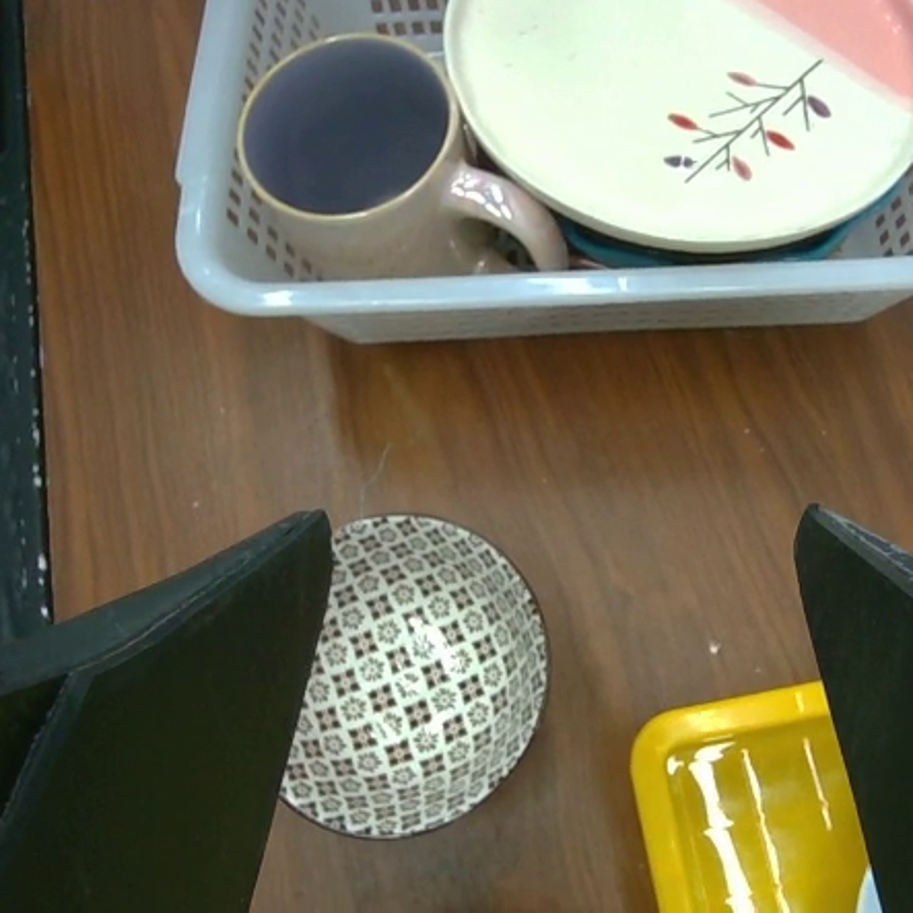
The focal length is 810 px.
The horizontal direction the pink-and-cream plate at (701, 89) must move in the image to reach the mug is left.
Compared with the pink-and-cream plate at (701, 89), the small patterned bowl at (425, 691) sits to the left in the photo.
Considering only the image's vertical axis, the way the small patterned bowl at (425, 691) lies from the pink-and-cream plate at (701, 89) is down.
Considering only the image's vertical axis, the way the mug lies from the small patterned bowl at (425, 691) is up.
